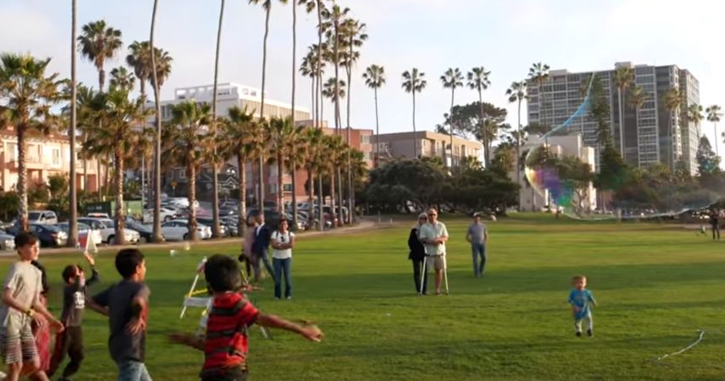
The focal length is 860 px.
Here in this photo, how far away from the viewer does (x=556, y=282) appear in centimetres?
2140

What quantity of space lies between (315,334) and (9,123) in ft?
142

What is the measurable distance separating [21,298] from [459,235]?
53.4 m

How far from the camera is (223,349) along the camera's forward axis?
5.80 m

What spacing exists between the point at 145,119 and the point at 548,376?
4830 centimetres

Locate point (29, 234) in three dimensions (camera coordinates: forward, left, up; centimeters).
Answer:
(843, 318, -42)

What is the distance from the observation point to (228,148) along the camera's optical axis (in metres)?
63.2

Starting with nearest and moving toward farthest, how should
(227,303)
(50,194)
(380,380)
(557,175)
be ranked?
(227,303)
(380,380)
(557,175)
(50,194)

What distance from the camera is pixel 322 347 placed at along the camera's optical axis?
463 inches

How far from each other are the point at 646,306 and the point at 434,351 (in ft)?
20.9

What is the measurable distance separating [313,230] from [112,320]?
70.6 meters

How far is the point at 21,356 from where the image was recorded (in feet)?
27.8

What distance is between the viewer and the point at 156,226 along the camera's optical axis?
51836mm

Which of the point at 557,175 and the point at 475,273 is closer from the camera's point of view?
the point at 475,273

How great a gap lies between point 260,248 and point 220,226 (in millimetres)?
46122

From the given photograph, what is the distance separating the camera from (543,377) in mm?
9499

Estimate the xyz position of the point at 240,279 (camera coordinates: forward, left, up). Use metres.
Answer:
(6.17, 0.86, -0.63)

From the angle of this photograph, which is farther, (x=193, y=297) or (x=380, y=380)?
(x=193, y=297)

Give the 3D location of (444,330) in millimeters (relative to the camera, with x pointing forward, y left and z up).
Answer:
(13086, -1246, -2122)

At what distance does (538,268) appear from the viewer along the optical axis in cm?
2625

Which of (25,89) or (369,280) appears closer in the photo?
(369,280)

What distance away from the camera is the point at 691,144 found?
51166 millimetres

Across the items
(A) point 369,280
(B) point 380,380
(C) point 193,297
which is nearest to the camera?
(B) point 380,380
